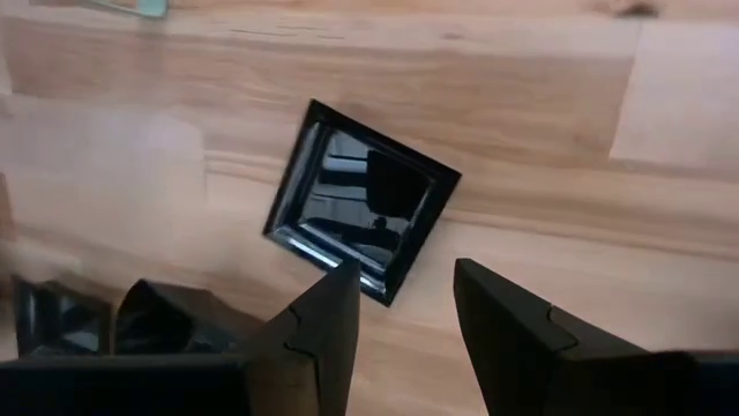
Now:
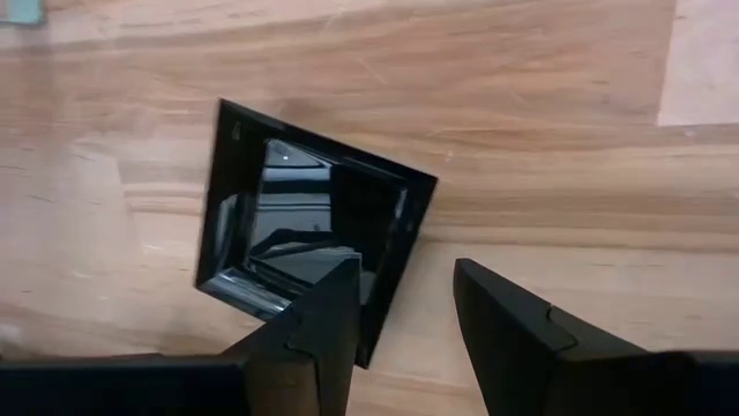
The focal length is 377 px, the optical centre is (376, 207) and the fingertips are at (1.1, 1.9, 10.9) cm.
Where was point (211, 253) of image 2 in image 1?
[275, 210]
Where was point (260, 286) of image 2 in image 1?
[308, 240]
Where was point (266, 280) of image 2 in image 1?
[313, 236]
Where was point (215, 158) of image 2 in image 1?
[297, 142]
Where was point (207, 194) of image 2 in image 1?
[285, 167]
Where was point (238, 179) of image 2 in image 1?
[308, 159]
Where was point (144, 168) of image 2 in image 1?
[224, 139]
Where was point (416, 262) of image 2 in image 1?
[433, 234]
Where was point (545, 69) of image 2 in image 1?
[539, 109]
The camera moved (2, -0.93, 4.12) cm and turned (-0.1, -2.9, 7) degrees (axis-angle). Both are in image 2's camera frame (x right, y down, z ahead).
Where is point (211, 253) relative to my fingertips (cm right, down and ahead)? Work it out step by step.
Match in image 1: (275, 210)
Lens distortion: small
Without the rotation = (275, 210) rotated by (0.1, 2.9, -7) degrees = (296, 220)
Shift in x = 296 - 211 = 85 px
Pixels from centre = 296 - 376 = -80 px
Depth = (focal length · move right - pixels from centre · move ahead) / shift = (377 · 2 - (-80) · 4.12) / 85 = (754 - (-329.6)) / 85 = 1083.6 / 85 = 12.7 cm
Right of the camera = (x - centre x) · depth / focal length = (211 - 376) · 12.7 / 377 = -5.6 cm
Down from the camera = (y - centre y) · depth / focal length = (253 - 207) · 12.7 / 377 = 1.5 cm
From the fingertips = (right, down, depth) - fingertips = (-5.6, 1.5, 12.7) - (1.1, 1.9, 10.9) = (-6.7, -0.4, 1.8) cm
Would the fingertips close on that exact spot? no
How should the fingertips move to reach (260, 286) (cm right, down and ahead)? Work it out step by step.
Match in image 1: (308, 240)
Lens distortion: small
Without the rotation = (308, 240) rotated by (0.1, 2.9, -7) degrees = (332, 246)
Shift in x = 332 - 260 = 72 px
Pixels from centre = 332 - 376 = -44 px
Depth = (focal length · move right - pixels from centre · move ahead) / shift = (377 · 2 - (-44) · 4.12) / 72 = (754 - (-181.28)) / 72 = 935.28 / 72 = 13.0 cm
Right of the camera = (x - centre x) · depth / focal length = (260 - 376) · 13.0 / 377 = -4.0 cm
Down from the camera = (y - centre y) · depth / focal length = (286 - 207) · 13.0 / 377 = 2.7 cm
From the fingertips = (right, down, depth) - fingertips = (-4.0, 2.7, 13.0) - (1.1, 1.9, 10.9) = (-5.1, 0.8, 2.1) cm
Would the fingertips close on that exact spot? no
